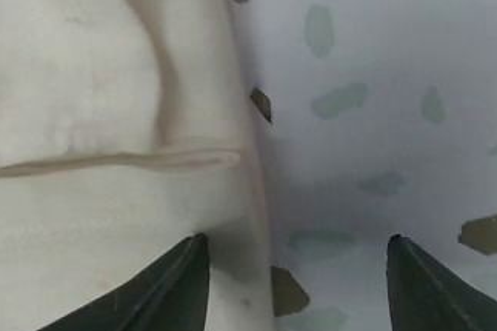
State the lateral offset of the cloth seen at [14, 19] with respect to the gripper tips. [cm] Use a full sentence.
The left/right gap between the gripper fingers and the cloth seen at [14, 19] measures 6.6 cm left.

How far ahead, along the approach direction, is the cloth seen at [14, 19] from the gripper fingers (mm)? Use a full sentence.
The fingertips would draw level with the cloth seen at [14, 19] after a forward move of 37 mm.

